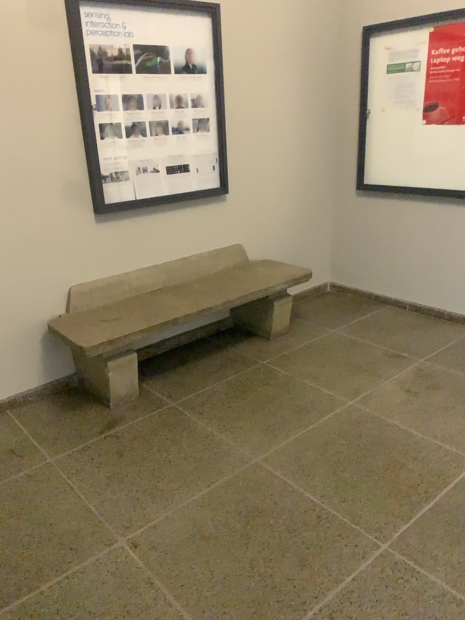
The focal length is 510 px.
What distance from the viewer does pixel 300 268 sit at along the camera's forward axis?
377cm

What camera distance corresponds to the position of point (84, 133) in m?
2.78

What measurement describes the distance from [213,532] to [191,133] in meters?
2.37

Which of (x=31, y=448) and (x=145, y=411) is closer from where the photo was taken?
(x=31, y=448)

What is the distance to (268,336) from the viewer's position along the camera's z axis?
3.58 m

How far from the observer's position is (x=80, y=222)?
115 inches

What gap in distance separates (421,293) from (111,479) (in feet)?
8.60

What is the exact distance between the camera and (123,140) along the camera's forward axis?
2.96 metres

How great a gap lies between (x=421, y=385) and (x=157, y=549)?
171cm

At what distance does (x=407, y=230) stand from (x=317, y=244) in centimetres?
75

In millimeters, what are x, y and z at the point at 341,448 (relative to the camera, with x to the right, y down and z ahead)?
(508, 668, 2371)

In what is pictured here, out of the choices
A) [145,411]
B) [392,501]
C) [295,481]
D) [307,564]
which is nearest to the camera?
[307,564]

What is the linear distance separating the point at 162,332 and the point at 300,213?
1777mm

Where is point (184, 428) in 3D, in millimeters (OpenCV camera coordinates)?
(-240, 636, 2604)

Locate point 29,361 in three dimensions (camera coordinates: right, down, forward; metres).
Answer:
(-1.15, 0.33, 2.91)

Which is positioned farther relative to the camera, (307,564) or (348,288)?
(348,288)

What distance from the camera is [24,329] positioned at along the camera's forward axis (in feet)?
9.34

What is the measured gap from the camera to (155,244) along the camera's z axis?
3.29m

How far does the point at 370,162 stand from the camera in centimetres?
388

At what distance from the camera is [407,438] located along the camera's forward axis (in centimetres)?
240

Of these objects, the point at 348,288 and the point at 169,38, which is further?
the point at 348,288

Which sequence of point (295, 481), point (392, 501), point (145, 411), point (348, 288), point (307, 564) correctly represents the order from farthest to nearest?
1. point (348, 288)
2. point (145, 411)
3. point (295, 481)
4. point (392, 501)
5. point (307, 564)

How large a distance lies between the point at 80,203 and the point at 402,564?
2.34m
